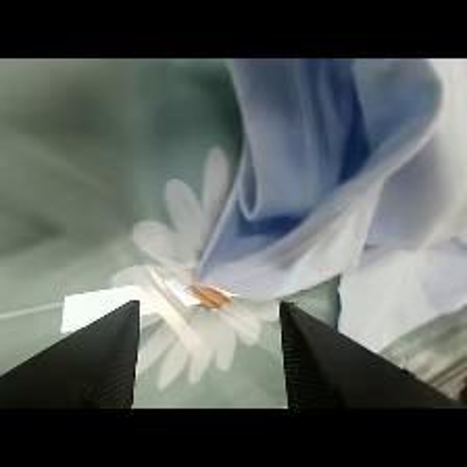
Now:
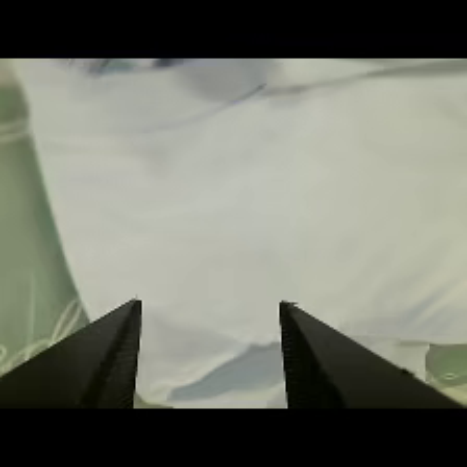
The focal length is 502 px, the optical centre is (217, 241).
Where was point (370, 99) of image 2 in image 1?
out of view
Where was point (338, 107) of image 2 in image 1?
out of view
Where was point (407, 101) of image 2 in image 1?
out of view
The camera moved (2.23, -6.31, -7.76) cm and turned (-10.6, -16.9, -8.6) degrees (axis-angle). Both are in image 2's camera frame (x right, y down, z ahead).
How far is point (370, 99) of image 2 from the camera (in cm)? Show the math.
Match in image 1: out of view, so can't triangulate
Depth ≈ 23.9 cm
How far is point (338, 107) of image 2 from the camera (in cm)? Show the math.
Match in image 1: out of view, so can't triangulate
Depth ≈ 23.5 cm
